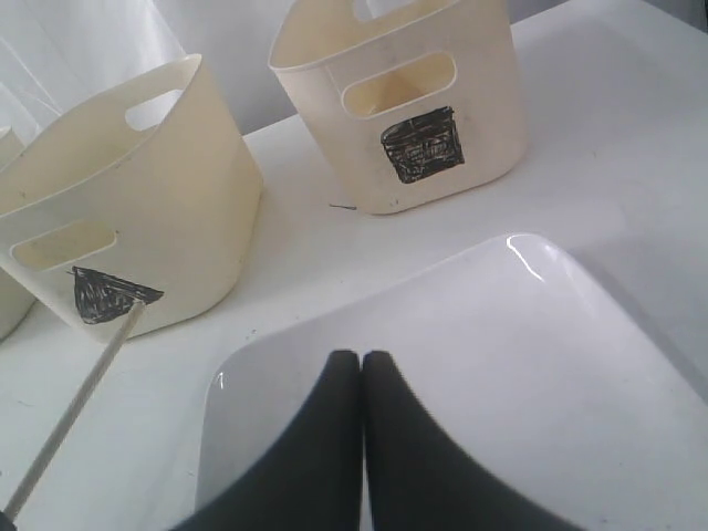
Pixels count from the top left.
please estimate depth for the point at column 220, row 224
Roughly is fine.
46 centimeters
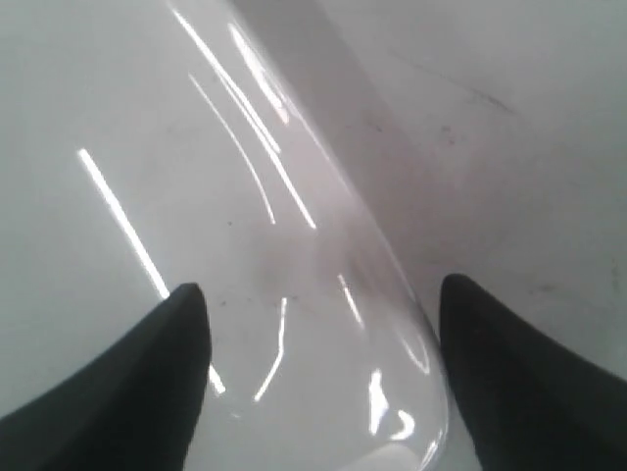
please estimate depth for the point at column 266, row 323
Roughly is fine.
15 centimeters
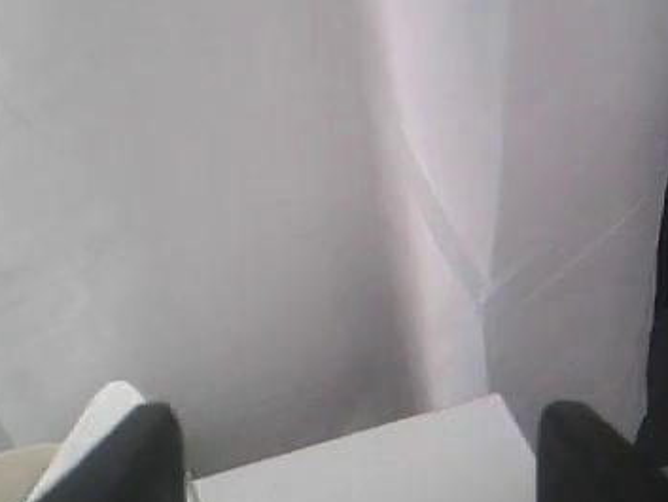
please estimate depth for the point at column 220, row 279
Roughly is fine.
52 centimeters
